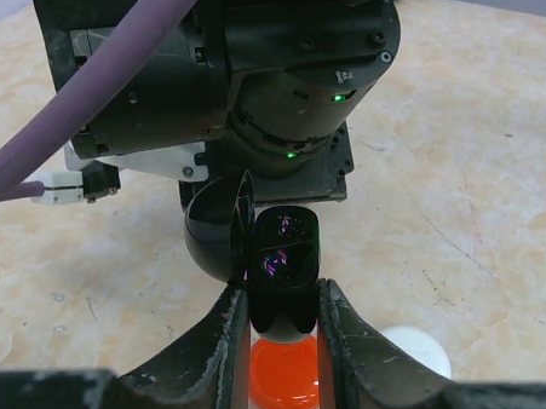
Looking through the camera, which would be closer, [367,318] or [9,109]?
[367,318]

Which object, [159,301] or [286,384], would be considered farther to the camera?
[159,301]

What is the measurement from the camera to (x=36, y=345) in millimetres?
280

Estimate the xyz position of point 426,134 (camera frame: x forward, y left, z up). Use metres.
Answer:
(0.422, -0.137, 0.062)

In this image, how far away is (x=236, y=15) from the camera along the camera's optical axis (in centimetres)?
15.6

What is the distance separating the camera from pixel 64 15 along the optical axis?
0.461 feet

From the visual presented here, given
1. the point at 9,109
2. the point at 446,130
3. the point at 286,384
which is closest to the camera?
the point at 286,384

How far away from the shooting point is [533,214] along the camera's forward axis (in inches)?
13.72

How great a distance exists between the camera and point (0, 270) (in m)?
0.32

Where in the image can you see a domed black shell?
(214, 230)

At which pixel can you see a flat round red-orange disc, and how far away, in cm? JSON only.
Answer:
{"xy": [283, 378], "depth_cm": 24.2}

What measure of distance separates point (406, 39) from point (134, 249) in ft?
1.33

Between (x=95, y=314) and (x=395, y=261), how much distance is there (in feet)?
0.65

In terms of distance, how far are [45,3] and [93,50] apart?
0.02m

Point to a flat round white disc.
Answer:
(419,351)

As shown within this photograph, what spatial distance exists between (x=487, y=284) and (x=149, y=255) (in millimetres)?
228

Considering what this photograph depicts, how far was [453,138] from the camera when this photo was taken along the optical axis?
41.8 cm

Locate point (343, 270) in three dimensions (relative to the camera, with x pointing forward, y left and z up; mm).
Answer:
(315, -47, -44)

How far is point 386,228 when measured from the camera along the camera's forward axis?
342 millimetres

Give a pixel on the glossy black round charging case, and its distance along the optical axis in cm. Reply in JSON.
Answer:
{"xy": [283, 260], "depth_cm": 14.1}

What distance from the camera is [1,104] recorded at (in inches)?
18.68
